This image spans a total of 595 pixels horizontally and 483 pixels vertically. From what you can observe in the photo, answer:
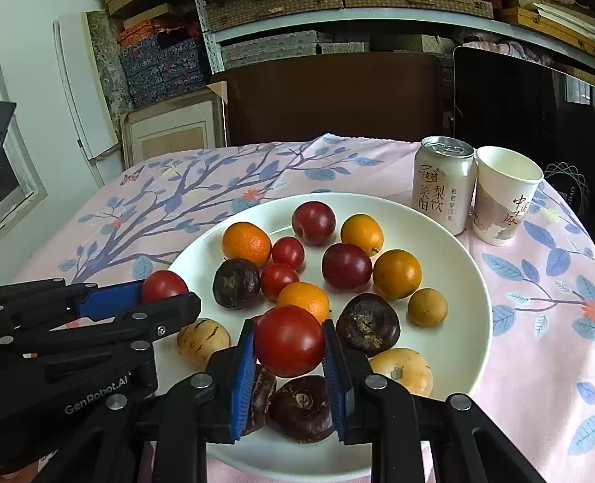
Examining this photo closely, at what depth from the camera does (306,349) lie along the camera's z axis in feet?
0.34

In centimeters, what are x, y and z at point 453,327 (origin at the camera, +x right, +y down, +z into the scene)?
(10.9, 5.8, 17.0)

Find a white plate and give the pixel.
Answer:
[463, 348]

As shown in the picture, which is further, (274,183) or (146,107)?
(146,107)

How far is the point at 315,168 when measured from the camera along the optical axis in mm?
405

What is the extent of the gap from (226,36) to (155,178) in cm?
80.2

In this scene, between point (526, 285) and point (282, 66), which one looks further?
point (282, 66)

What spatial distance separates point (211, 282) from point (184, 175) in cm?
29.8

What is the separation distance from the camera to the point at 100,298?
0.419ft

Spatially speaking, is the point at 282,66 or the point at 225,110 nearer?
the point at 282,66

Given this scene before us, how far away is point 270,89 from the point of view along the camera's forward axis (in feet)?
3.20

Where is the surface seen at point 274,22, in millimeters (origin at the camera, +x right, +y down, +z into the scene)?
(-78, -809, 817)

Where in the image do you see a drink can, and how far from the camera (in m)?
(442, 185), 0.228 m

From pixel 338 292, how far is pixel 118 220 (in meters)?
0.38

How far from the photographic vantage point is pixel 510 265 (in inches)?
8.41

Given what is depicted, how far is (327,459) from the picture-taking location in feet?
0.38

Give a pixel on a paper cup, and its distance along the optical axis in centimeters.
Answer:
(505,193), 19.9 centimeters

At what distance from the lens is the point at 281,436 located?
0.14 meters

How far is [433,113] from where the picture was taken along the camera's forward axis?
2.742ft

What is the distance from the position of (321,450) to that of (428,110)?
101.3cm
